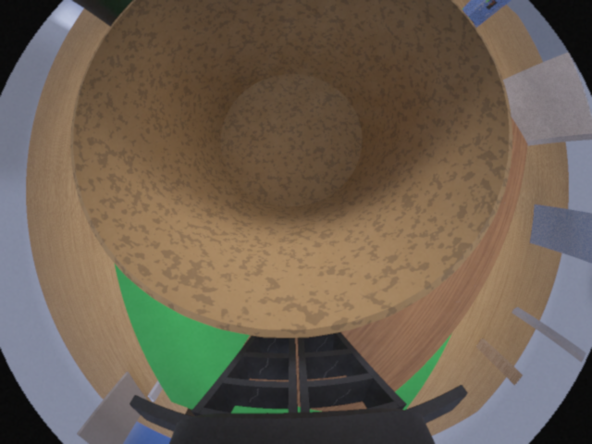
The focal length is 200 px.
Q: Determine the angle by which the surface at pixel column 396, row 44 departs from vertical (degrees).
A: 10°
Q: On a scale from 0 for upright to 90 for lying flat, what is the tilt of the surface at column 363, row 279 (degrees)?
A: 7°
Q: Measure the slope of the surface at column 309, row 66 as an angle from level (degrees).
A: 79°
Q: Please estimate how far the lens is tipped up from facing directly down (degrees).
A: 8°
